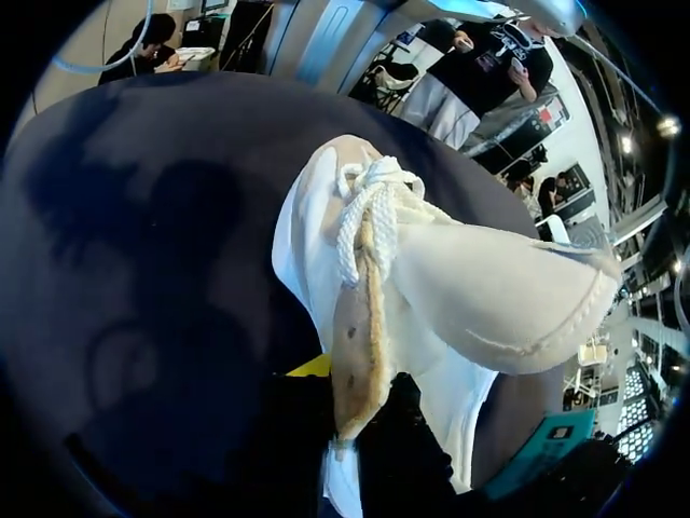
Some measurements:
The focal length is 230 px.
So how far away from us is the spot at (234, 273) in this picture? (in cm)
Close to 15.3 centimeters.

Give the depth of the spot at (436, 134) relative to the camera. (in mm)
It's 997 millimeters away.

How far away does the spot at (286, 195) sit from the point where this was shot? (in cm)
The depth is 19.6 centimeters.

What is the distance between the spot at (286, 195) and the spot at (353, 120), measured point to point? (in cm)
19.4 centimeters or so.

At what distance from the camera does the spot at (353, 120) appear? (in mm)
The depth is 294 millimeters.

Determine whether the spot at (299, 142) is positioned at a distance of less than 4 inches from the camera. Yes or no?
No

